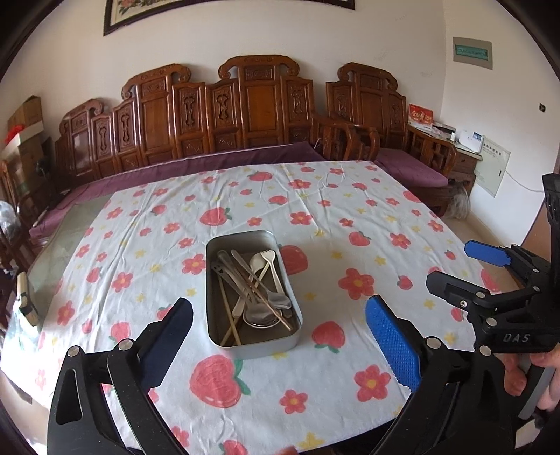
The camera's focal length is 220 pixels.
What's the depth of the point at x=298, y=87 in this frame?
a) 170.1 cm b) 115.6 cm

b) 115.6 cm

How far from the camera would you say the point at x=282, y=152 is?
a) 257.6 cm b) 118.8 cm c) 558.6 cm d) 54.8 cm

b) 118.8 cm

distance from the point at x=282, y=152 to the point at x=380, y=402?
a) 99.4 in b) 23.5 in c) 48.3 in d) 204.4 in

c) 48.3 in

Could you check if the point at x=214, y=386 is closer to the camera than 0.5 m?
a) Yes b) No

a) Yes

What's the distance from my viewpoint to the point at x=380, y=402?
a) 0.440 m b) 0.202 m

b) 0.202 m

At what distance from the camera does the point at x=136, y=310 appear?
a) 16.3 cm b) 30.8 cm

b) 30.8 cm

